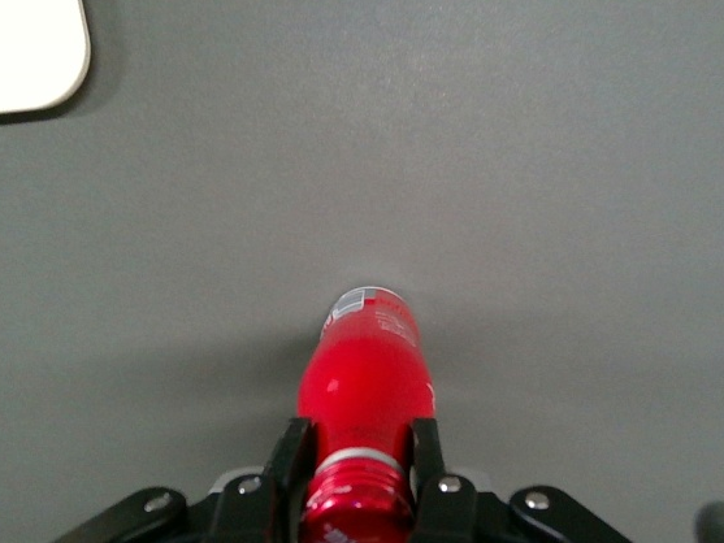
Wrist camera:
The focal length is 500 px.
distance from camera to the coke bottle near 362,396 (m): 0.141
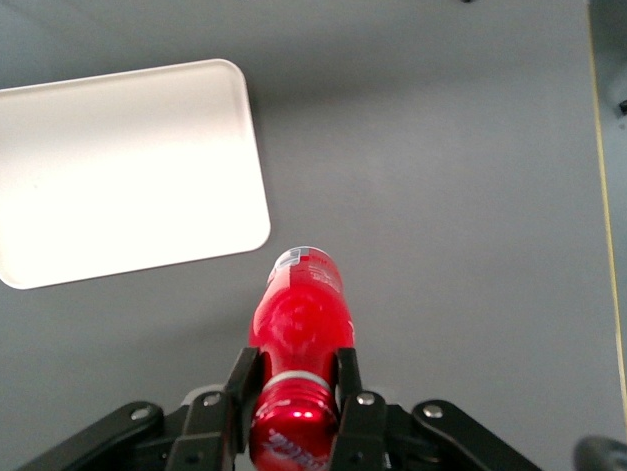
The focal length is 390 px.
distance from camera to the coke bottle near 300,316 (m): 0.153
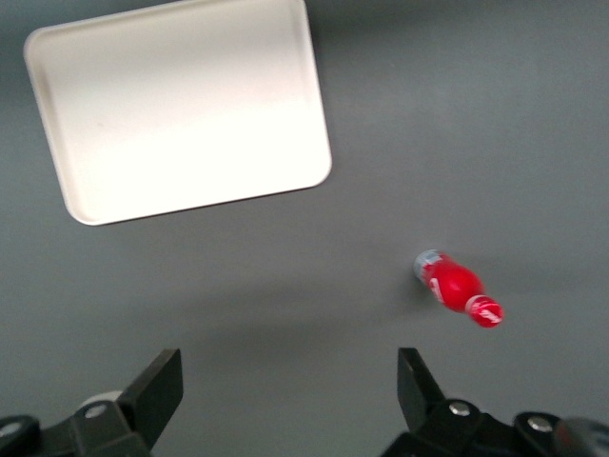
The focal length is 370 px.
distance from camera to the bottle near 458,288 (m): 0.388
